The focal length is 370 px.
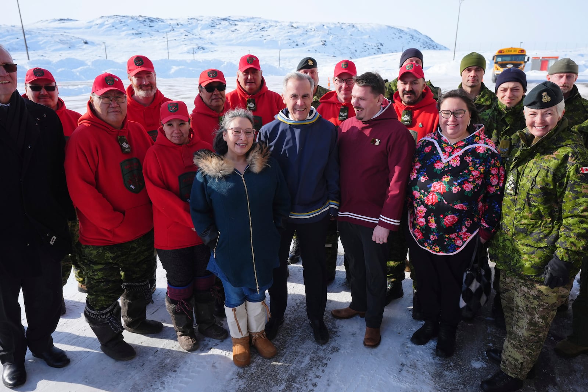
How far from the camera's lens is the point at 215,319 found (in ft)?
11.7

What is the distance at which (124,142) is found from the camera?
2957mm

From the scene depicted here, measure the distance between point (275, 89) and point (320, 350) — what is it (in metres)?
19.7

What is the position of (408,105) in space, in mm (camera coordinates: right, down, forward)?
(1127, -891, 3635)

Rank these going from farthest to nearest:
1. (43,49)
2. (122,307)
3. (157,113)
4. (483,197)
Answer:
(43,49) → (157,113) → (122,307) → (483,197)

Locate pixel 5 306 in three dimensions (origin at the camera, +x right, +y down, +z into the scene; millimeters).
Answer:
(-2168, 834, 2785)

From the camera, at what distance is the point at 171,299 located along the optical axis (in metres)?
3.13

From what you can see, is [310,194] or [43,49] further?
[43,49]

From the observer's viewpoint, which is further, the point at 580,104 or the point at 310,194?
the point at 580,104

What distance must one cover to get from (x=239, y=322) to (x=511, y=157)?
103 inches

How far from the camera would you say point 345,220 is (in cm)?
310

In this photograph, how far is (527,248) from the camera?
2.46 m

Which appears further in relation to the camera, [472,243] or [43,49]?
[43,49]

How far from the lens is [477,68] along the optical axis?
166 inches

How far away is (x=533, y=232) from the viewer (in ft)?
7.97

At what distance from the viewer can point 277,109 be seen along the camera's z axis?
4.45 metres

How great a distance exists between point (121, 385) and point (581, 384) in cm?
340

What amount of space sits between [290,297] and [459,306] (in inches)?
67.3

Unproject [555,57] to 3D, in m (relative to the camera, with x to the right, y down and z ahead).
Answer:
(25.75, -13.66, 36.53)

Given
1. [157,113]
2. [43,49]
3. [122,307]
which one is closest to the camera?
[122,307]

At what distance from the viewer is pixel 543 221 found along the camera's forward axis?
239 cm

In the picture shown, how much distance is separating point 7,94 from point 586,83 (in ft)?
96.9

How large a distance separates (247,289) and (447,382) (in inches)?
65.1
